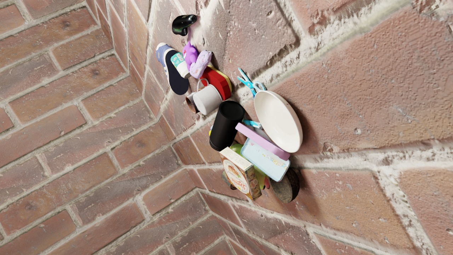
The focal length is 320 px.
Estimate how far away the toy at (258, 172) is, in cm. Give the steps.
Edge pixels: (234, 143), (268, 188)
True size ≈ 20.4 cm
Apparent size = sqrt((268 - 234)^2 + (188 - 143)^2) = 56 px
Depth = focal length * true size / apparent size = 320 * 20.4 / 56 = 116.6 cm
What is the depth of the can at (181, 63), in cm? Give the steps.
Edge pixels: (174, 54), (187, 78)
True size ≈ 11.1 cm
Apparent size = sqrt((187 - 174)^2 + (78 - 54)^2) = 27 px
Depth = focal length * true size / apparent size = 320 * 11.1 / 27 = 131.6 cm
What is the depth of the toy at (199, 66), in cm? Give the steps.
Edge pixels: (209, 50), (193, 77)
True size ≈ 10.1 cm
Apparent size = sqrt((209 - 193)^2 + (77 - 50)^2) = 31 px
Depth = focal length * true size / apparent size = 320 * 10.1 / 31 = 104.3 cm
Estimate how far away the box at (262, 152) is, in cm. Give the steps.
Edge pixels: (235, 127), (289, 165)
True size ≈ 19.9 cm
Apparent size = sqrt((289 - 235)^2 + (165 - 127)^2) = 66 px
Depth = focal length * true size / apparent size = 320 * 19.9 / 66 = 96.5 cm
